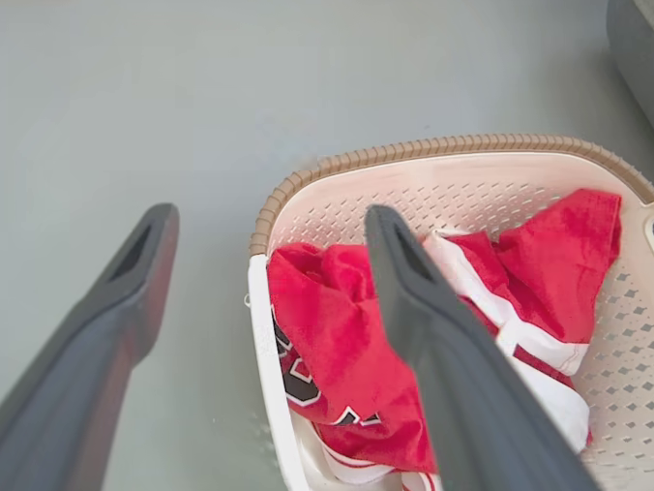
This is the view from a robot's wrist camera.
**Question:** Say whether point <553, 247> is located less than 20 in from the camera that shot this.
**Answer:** Yes.

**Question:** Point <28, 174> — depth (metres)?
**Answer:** Close to 0.37 m.

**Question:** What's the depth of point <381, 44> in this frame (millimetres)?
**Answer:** About 532 mm.

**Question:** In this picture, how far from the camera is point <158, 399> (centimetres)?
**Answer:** Looks like 35 cm.

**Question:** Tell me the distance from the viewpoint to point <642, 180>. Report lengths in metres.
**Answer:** I'd estimate 0.34 m.

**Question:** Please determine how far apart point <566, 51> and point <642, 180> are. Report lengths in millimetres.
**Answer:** Best guess: 343 mm.

